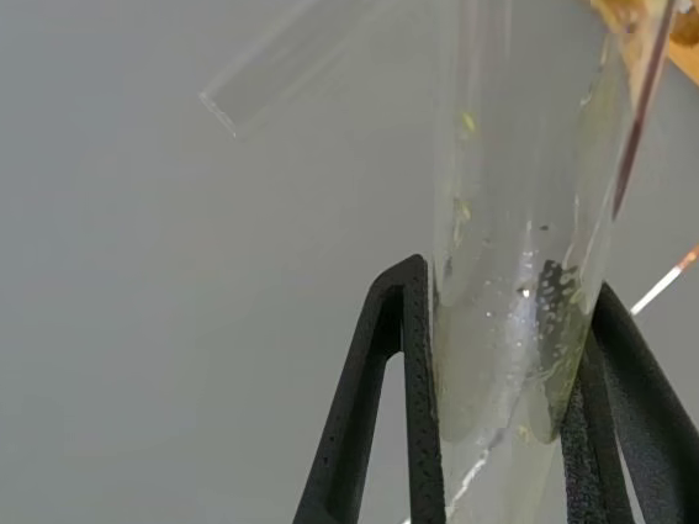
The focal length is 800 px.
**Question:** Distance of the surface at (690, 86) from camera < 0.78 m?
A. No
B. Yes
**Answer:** B.

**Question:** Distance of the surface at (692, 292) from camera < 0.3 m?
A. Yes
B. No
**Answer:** B.

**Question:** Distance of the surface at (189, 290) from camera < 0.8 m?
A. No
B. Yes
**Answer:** B.

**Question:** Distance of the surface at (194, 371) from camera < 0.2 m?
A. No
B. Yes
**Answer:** A.

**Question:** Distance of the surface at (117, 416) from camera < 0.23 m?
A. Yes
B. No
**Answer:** B.

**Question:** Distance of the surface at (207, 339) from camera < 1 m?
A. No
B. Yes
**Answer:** B.

